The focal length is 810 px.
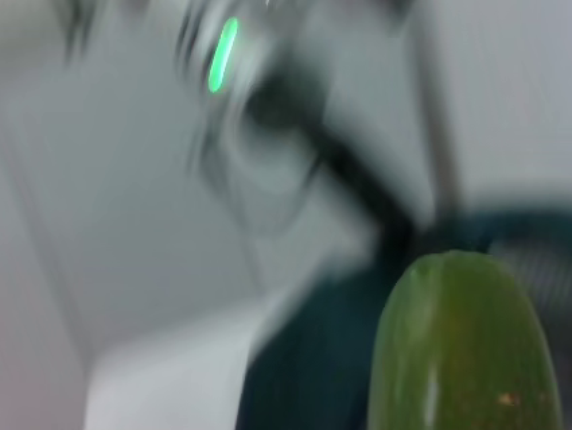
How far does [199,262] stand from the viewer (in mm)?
1306

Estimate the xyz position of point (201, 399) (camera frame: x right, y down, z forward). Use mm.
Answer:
(-79, 172, 768)

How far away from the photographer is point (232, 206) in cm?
126.8

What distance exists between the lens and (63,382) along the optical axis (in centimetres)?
141.3

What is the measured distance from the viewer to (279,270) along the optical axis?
1.31 m

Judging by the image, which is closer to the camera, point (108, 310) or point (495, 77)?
point (495, 77)

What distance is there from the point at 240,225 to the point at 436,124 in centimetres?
35.1

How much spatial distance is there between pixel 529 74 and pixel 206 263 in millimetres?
608

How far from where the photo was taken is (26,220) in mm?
1294

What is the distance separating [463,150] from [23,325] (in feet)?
2.56

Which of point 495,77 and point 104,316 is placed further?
point 104,316

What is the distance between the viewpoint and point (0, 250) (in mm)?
1317

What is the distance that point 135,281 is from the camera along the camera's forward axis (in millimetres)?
1325

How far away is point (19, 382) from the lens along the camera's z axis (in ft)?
4.65

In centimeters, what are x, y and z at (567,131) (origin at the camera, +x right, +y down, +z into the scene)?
(29.6, -8.8, 87.0)

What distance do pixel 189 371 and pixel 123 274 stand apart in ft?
1.75
